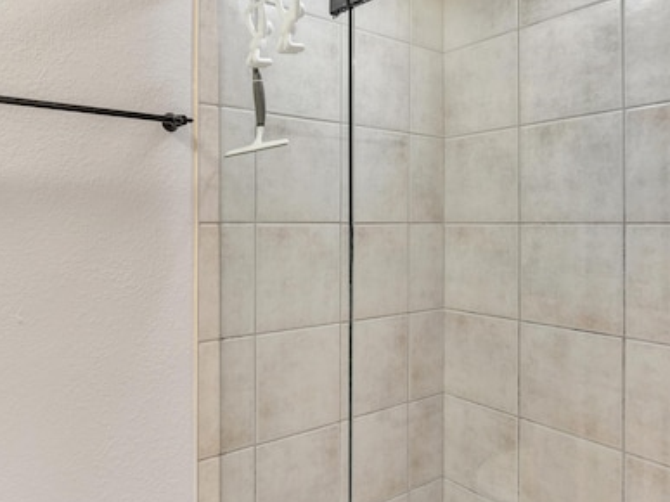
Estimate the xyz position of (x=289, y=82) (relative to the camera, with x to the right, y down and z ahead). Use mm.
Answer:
(-111, -403, 1208)

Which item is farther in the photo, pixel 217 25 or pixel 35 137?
pixel 217 25

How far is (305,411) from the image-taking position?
1.34 metres

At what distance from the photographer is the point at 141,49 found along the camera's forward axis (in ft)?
3.86

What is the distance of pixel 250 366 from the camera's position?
134cm

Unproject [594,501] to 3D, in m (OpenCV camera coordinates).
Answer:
(0.51, 0.50, 1.11)

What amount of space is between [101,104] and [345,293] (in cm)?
72

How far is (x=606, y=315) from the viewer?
3.54 feet

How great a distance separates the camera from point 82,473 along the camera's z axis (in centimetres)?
113

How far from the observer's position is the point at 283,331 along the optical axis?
1321mm

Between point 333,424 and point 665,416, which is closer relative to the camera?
point 665,416

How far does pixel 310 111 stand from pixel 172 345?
668mm

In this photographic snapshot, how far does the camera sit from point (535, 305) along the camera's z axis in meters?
1.13

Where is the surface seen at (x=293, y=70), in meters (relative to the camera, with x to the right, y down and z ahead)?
(-0.10, -0.43, 1.20)

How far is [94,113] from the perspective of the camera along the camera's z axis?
108 centimetres

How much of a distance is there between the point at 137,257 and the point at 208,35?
0.59 m

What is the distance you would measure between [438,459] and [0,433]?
3.17 feet

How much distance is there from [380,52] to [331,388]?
2.67ft

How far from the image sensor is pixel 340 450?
1.32 metres

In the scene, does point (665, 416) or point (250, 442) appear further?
point (250, 442)

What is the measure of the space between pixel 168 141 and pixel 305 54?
0.39 metres
